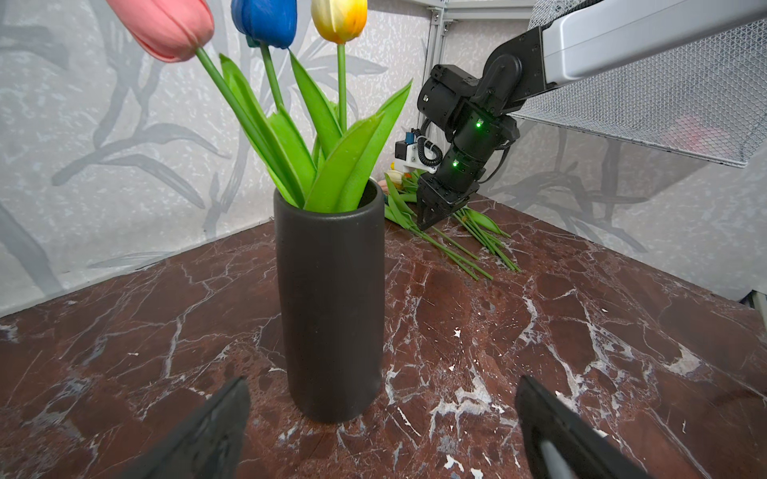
> As the camera sees it, on which side, right or left, is the black vase at (328, 245) free to be touched without a sideways swipe also catching the pink tulip at (169, 25)?
A. left
B. right
B
> A point further along the ray from the yellow tulip at (339, 17) past the pink tulip at (169, 25) lies on which side of the pink tulip at (169, 25), right or left?
A. right
B. left
B
